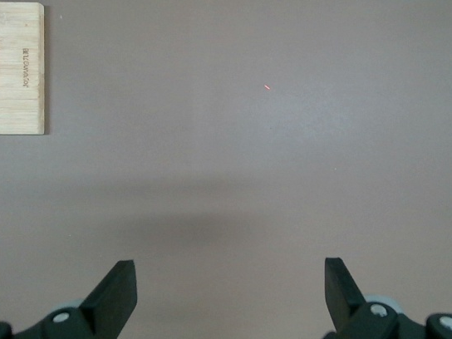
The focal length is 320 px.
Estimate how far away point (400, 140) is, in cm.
58.6
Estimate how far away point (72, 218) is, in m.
0.59
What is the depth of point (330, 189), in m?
0.59
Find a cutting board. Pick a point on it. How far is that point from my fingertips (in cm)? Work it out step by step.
Where the fingertips would meet: at (230, 264), depth ≈ 16.4 cm
Cutting board: at (14, 61), depth ≈ 57.6 cm
Ahead = object depth - fingertip depth = 57.6 - 16.4 = 41.2 cm
Right of the fingertips ≈ -41.9 cm
Down from the fingertips ≈ -21.6 cm
Total distance = √(ahead² + right² + down²) = √(41.2² + (-41.9)² + (-21.6)²) = 62.6 cm
